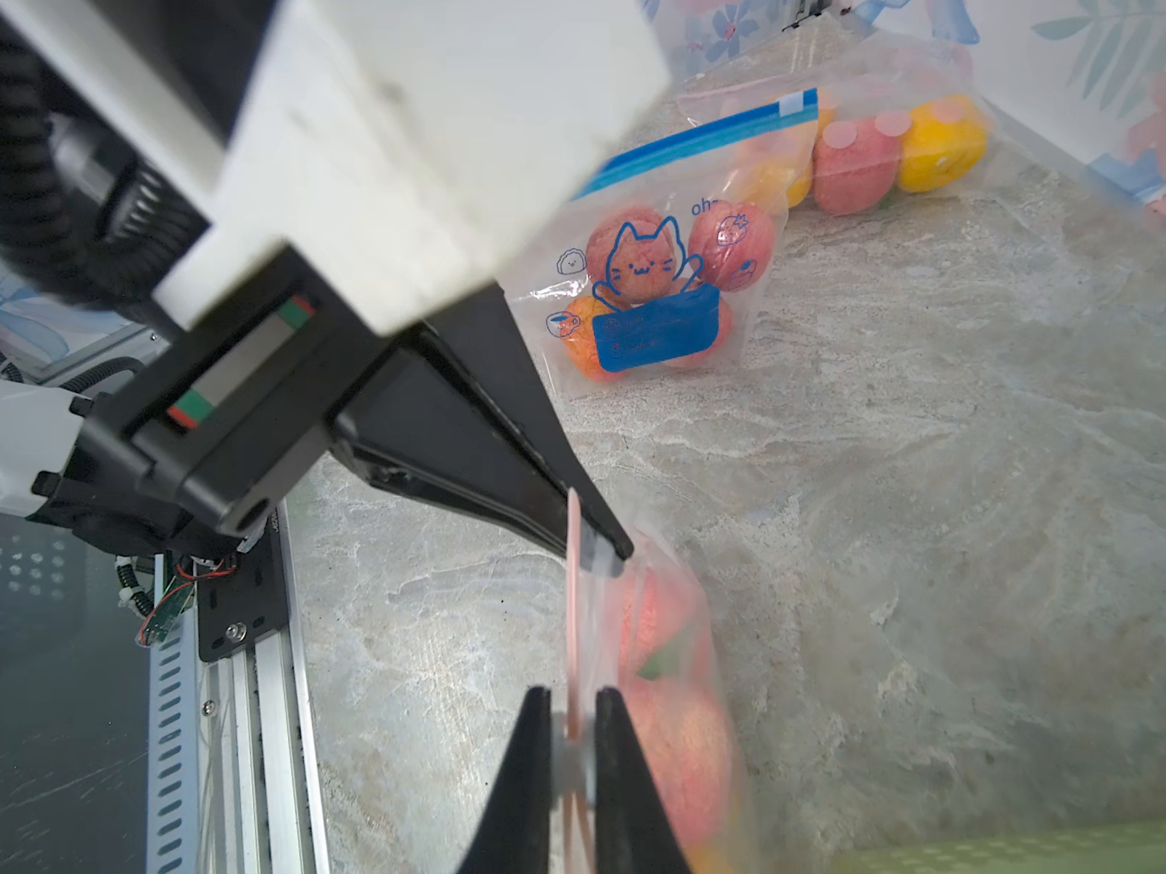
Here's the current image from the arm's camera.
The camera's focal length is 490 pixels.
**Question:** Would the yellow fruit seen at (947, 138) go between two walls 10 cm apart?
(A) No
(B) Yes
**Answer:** B

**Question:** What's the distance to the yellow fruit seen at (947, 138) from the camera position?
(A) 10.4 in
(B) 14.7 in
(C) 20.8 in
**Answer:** B

